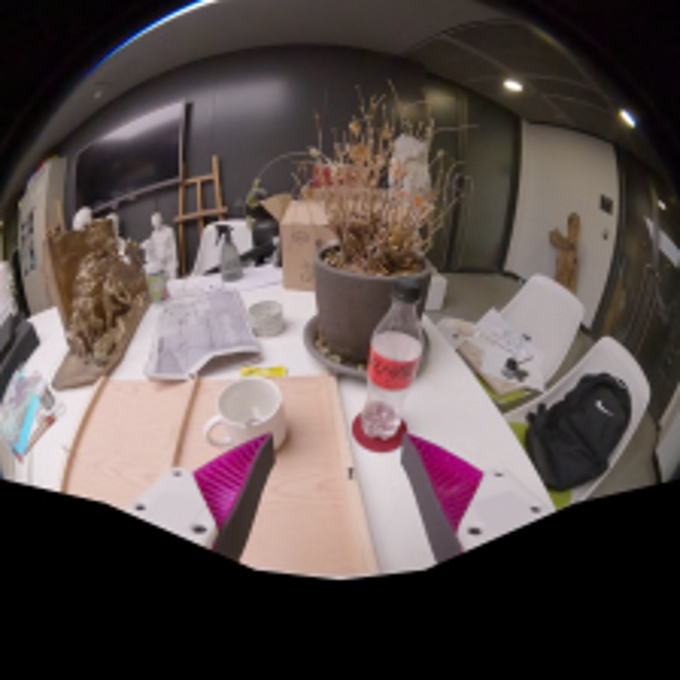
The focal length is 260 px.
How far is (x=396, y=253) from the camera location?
0.443m

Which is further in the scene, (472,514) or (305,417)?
(305,417)

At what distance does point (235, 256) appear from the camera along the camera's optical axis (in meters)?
0.840

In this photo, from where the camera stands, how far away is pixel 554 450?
0.550 metres

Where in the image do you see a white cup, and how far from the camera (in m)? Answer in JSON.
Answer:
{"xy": [253, 405], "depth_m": 0.388}

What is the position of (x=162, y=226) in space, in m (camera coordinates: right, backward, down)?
(-1.531, -1.718, -0.960)

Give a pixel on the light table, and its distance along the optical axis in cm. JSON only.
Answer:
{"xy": [320, 502], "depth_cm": 29.5}

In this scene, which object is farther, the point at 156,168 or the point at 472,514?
the point at 156,168

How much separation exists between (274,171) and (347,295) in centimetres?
215.3

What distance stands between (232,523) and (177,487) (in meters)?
0.027

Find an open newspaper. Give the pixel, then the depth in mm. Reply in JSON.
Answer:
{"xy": [201, 329], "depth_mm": 602}

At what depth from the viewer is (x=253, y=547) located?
0.229 m

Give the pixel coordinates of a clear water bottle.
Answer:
(390, 371)

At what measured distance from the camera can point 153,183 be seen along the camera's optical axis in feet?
5.155

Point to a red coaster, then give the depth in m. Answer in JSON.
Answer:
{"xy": [380, 444], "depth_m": 0.377}

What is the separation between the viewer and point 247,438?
0.304 meters

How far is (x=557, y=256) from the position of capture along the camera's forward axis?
2.456 metres

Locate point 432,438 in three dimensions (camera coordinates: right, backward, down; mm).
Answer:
(146, -387, 161)

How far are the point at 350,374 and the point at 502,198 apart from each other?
144.44 inches

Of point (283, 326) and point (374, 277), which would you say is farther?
point (283, 326)

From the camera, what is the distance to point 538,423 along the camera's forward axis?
65.9 centimetres

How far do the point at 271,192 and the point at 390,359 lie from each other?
229.8 centimetres
